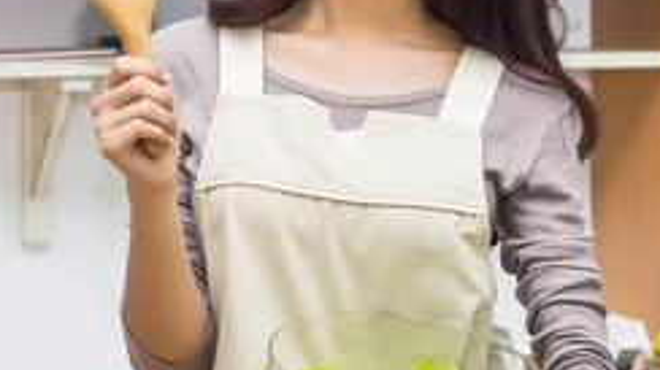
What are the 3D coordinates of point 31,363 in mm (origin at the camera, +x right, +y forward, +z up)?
(-372, 2540, -223)

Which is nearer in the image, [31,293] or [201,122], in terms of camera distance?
[201,122]

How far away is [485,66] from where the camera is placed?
168 cm

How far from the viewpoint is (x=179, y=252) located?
1517 mm

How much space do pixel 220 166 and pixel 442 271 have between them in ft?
0.64

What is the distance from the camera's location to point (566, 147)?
5.56 feet

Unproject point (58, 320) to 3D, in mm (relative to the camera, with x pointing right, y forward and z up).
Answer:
(-339, 2546, -169)

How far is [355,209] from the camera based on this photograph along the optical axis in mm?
1633

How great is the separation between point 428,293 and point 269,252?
0.43ft

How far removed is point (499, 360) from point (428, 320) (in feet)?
0.26

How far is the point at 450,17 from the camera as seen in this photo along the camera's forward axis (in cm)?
169

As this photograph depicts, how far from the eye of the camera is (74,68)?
2288 millimetres

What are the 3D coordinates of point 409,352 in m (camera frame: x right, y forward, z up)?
(0.06, 1.55, -0.13)

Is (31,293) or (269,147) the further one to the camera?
(31,293)

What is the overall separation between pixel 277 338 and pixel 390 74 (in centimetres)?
26

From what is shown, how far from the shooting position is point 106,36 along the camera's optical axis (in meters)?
2.45

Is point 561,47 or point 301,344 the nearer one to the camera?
point 301,344

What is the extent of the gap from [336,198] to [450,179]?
0.09 meters

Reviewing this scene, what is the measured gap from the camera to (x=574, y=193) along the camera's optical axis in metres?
1.68

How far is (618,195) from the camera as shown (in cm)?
277

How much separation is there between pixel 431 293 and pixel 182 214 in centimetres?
21
